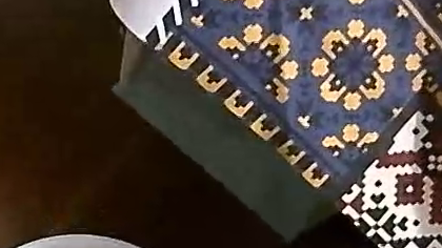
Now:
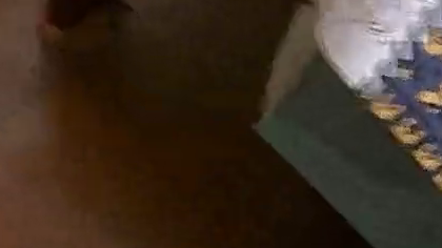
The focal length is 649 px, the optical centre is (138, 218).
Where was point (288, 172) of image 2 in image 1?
[147, 132]
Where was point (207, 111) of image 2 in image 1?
[63, 78]
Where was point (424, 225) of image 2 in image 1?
[286, 175]
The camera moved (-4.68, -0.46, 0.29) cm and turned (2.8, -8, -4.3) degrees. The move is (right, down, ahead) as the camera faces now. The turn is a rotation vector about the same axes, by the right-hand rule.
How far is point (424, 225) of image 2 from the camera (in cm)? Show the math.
Match in image 1: (286, 175)
Lens distortion: too large to triangulate
Estimated depth ≈ 55.0 cm
